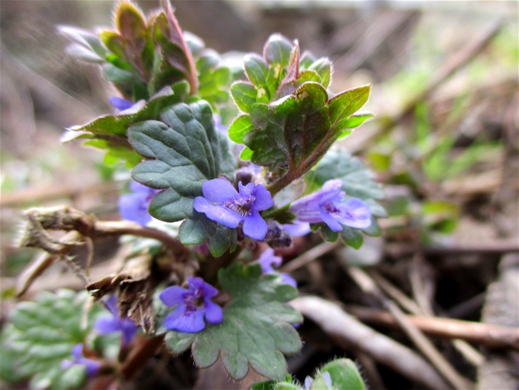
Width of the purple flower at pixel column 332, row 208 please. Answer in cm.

1.0 centimeters

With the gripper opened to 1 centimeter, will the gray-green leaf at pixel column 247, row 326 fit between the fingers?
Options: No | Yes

No

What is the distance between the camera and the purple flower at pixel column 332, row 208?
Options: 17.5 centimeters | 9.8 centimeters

9.8 centimeters

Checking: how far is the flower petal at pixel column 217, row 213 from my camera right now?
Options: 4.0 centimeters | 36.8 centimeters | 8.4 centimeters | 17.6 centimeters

8.4 centimeters

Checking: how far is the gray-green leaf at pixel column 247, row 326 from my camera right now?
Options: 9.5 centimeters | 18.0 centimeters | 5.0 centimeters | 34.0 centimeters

9.5 centimeters

